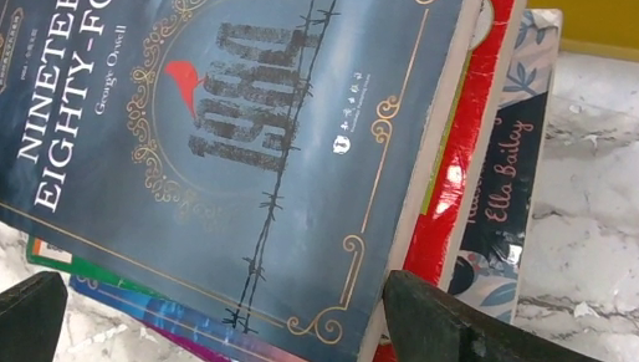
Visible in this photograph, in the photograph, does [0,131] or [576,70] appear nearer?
[0,131]

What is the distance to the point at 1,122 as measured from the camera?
0.698ft

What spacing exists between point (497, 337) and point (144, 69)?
14.1 cm

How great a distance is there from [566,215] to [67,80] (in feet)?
0.842

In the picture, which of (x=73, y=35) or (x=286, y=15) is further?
(x=73, y=35)

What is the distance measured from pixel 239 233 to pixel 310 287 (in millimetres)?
28

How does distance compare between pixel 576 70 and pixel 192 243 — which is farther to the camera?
pixel 576 70

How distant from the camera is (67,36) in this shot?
0.658ft

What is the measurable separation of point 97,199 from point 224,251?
0.058 m

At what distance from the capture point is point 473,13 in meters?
0.147

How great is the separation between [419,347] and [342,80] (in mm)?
73

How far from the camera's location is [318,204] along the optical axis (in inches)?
5.94

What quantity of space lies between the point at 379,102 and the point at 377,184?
0.022 meters

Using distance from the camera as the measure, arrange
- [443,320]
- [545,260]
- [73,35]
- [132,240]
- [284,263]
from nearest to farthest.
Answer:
[443,320]
[284,263]
[132,240]
[73,35]
[545,260]

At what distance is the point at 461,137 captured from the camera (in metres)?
0.167

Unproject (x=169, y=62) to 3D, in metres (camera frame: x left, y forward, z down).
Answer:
(0.050, 0.177, -0.039)

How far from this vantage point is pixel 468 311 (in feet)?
0.366

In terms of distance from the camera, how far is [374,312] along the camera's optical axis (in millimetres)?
144

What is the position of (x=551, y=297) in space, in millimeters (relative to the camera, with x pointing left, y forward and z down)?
(-120, 296, 62)

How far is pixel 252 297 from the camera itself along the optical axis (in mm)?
155

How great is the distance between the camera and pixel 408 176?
5.67 inches

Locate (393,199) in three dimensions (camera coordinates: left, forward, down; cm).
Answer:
(-1.9, 14.4, 0.5)

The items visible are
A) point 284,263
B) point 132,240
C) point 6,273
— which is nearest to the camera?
point 284,263
